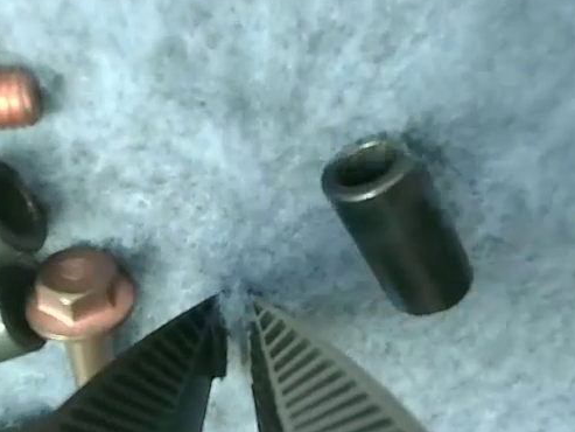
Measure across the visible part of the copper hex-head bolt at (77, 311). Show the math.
Real size ≈ 1.8 cm
Opposite edges: (45, 337), (123, 274)
Size in the image = √((123 - 45)² + (337 - 274)²) = 100 px
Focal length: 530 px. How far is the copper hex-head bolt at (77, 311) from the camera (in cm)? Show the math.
Depth = focal length · real size / size in the image = 530 · 1.8 / 100 = 9.5 cm
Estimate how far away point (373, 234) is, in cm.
9.3
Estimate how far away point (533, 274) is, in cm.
12.0
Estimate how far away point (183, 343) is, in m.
0.107
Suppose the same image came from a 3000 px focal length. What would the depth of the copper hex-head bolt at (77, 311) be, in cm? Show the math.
Depth = focal length · real size / size in the image = 3000 · 1.8 / 100 = 54.0 cm
